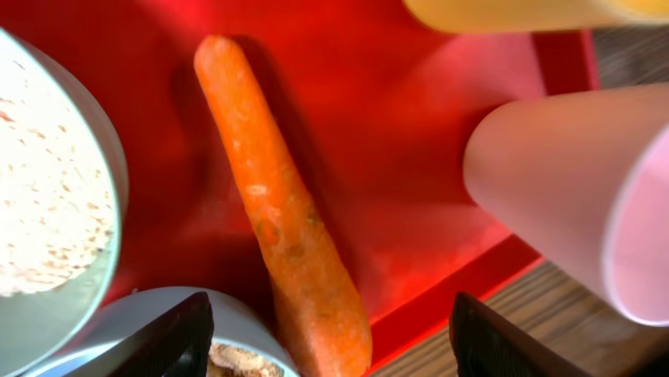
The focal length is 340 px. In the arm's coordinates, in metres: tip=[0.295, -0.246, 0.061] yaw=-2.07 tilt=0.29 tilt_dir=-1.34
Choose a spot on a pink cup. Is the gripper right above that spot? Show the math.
Pink cup: pixel (563, 189)
Where the gripper would land: (314, 259)
Offset right in the image ≈ 0.069 m
Offset up in the image ≈ 0.033 m
Image right, in the arm's axes = (cos(yaw), sin(yaw)) = (cos(-2.07), sin(-2.07)) = (-0.479, -0.878)
Image up, in the arm's axes = (-sin(yaw), cos(yaw)) = (0.878, -0.479)
Move = offset right × image right + offset up × image up = 0.069 × (-0.479, -0.878) + 0.033 × (0.878, -0.479) = (-0.004, -0.076) m
Target = tip + move = (0.295, -0.246) + (-0.004, -0.076) = (0.291, -0.322) m
Distance to move = √((-0.004)² + (-0.076)²) = 0.076 m
Lined up (within 0.02 m)? 0.076 ≥ 0.02, so no
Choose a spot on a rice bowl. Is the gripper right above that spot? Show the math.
Rice bowl: pixel (42, 199)
Where the gripper would land: (314, 259)
Offset right in the image ≈ -0.096 m
Offset up in the image ≈ 0.020 m
Image right, in the arm's axes = (cos(yaw), sin(yaw)) = (cos(-2.07), sin(-2.07)) = (-0.479, -0.878)
Image up, in the arm's axes = (-sin(yaw), cos(yaw)) = (0.878, -0.479)
Move = offset right × image right + offset up × image up = -0.096 × (-0.479, -0.878) + 0.020 × (0.878, -0.479) = (0.064, 0.075) m
Target = tip + move = (0.295, -0.246) + (0.064, 0.075) = (0.359, -0.171) m
Distance to move = √(0.064² + 0.075²) = 0.099 m
Lined up (within 0.02 m)? 0.099 ≥ 0.02, so no
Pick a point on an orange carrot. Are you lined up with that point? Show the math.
Orange carrot: pixel (277, 209)
Where the gripper would land: (314, 259)
Offset right in the image ≈ -0.012 m
Offset up in the image ≈ 0.018 m
Image right, in the arm's axes = (cos(yaw), sin(yaw)) = (cos(-2.07), sin(-2.07)) = (-0.479, -0.878)
Image up, in the arm's axes = (-sin(yaw), cos(yaw)) = (0.878, -0.479)
Move = offset right × image right + offset up × image up = -0.012 × (-0.479, -0.878) + 0.018 × (0.878, -0.479) = (0.022, 0.002) m
Target = tip + move = (0.295, -0.246) + (0.022, 0.002) = (0.317, -0.244) m
Distance to move = √(0.022² + 0.002²) = 0.022 m
Lined up (within 0.02 m)? 0.022 ≥ 0.02, so no
